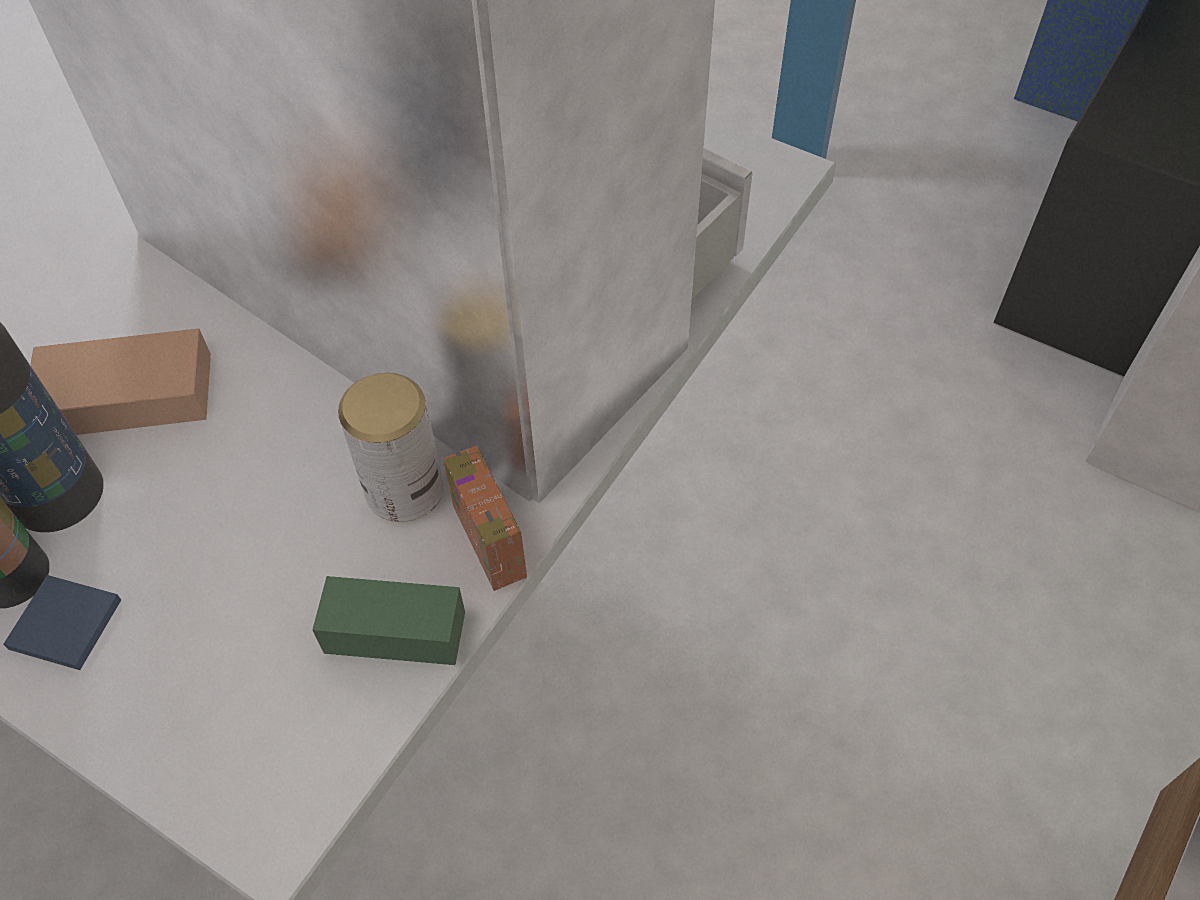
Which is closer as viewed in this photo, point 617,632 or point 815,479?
point 617,632

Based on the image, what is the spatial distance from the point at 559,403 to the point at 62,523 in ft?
1.39

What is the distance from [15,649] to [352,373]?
0.35m

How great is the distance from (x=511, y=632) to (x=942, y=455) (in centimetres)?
76.9

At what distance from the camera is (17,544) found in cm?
88.3

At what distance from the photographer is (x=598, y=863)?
1.54m

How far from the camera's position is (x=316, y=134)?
0.78 metres

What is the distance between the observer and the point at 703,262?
1.05 m

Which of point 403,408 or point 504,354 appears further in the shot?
point 403,408

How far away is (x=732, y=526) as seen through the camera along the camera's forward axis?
1.84 metres

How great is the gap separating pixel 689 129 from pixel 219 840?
0.60 m

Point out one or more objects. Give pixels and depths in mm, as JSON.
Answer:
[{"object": "tile", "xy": [63, 622], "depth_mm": 895}, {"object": "box", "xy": [485, 517], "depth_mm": 871}]

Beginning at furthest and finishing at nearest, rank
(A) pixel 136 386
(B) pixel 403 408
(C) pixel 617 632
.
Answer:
1. (C) pixel 617 632
2. (A) pixel 136 386
3. (B) pixel 403 408

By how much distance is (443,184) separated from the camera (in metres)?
0.71

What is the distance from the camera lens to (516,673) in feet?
5.58

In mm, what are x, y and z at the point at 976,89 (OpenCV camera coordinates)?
(798, -764, 2448)

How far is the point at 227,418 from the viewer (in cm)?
101.8

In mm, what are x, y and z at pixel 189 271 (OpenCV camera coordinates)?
(-398, -173, 1120)
